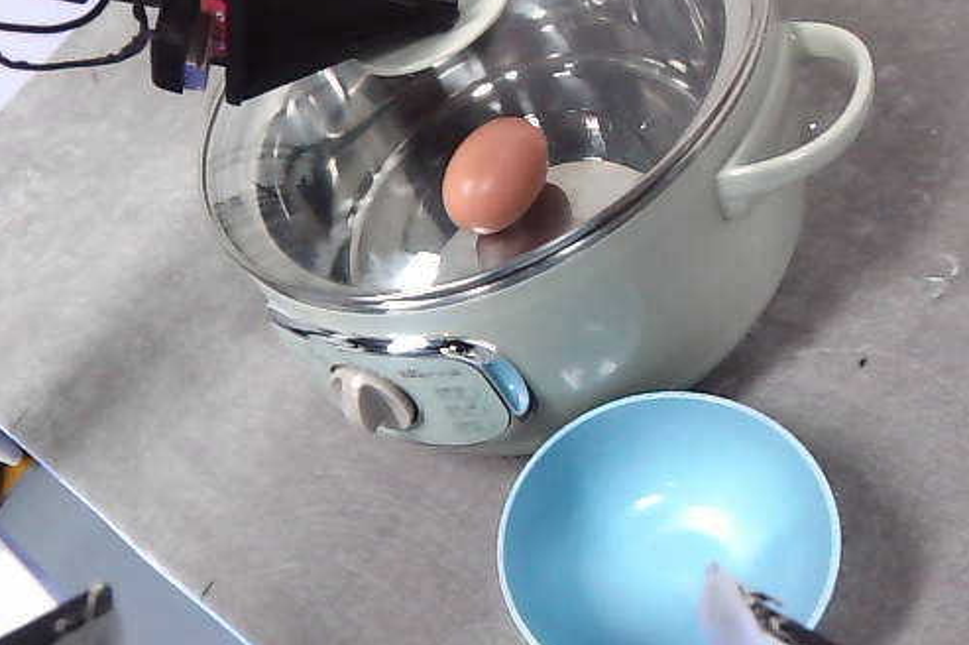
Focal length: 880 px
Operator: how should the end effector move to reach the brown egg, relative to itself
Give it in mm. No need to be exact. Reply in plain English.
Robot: The arm brings its fingertips to the brown egg by translating the gripper 33 millimeters right, 40 millimeters up and 292 millimeters forward.
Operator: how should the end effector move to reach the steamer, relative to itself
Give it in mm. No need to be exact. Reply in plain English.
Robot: The arm brings its fingertips to the steamer by translating the gripper 74 millimeters right, 1 millimeter up and 202 millimeters forward.
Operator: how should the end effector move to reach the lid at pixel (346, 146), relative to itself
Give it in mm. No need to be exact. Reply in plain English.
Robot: The arm brings its fingertips to the lid by translating the gripper 35 millimeters left, 48 millimeters up and 340 millimeters forward.
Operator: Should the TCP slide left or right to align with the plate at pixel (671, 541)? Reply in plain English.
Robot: Relative to my fingers, the plate is on my right.
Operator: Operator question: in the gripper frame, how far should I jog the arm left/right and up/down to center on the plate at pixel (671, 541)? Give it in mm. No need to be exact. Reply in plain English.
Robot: The sideways and vertical offset from the gripper's axis to the plate at pixel (671, 541) is 104 millimeters right and 101 millimeters down.
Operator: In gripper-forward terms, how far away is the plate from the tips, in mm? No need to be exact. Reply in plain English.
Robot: Measured along the approach axis, the fingertips are short of the plate by 211 millimeters.
